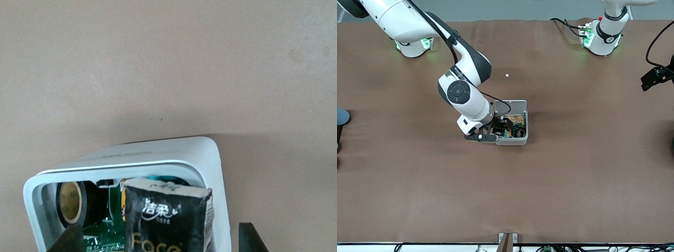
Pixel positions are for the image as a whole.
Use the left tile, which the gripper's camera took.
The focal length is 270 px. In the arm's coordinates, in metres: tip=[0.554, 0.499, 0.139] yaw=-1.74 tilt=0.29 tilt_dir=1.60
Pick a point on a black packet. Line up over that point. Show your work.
Black packet: pixel (166, 240)
Spot straight below the gripper: (161, 228)
Gap right in the image ≈ 0.005 m
Gap up in the image ≈ -0.005 m
Image right, in the arm's axes = (cos(yaw), sin(yaw)) = (cos(-1.74), sin(-1.74)) = (-0.168, -0.986)
Image up, in the arm's axes = (-sin(yaw), cos(yaw)) = (0.986, -0.168)
Move = gap right · image right + gap up · image up = 0.005 · (-0.168, -0.986) + (-0.005) · (0.986, -0.168) = (-0.006, -0.004) m
Target = tip + move = (0.554, 0.499) + (-0.006, -0.004) = (0.548, 0.495) m
Length of the move = √((-0.006)² + (-0.004)²) = 0.007 m
Lined up before moving (within 0.02 m)? 0.007 < 0.02, so yes
